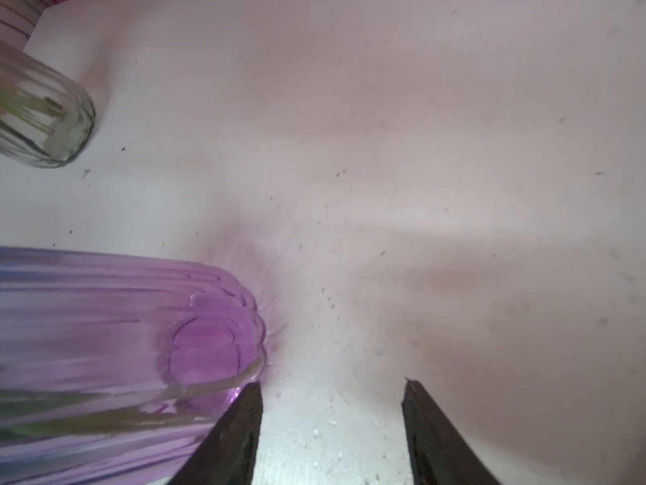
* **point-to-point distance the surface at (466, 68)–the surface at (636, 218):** 12.4 centimeters
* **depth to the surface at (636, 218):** 12.4 centimeters
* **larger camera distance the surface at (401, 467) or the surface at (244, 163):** the surface at (244, 163)
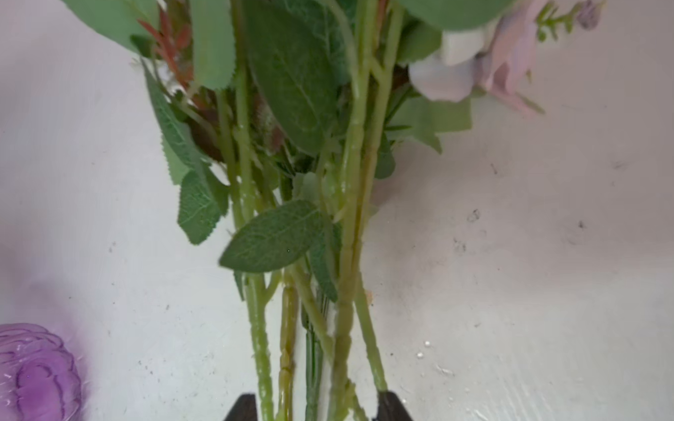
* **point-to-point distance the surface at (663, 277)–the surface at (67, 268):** 34.7 centimeters
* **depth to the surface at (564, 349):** 14.7 centimeters
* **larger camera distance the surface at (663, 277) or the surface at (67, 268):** the surface at (67, 268)
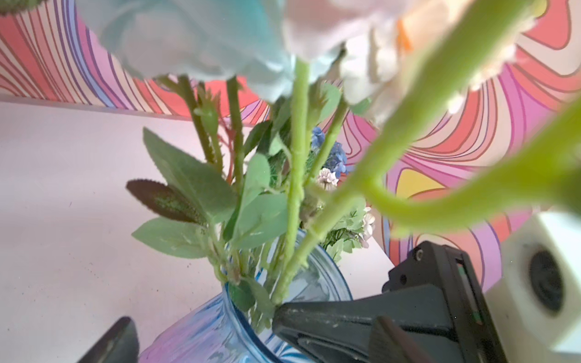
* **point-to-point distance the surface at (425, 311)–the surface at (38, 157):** 46.9 centimeters
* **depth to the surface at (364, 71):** 9.1 centimeters
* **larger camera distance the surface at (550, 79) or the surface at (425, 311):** the surface at (550, 79)
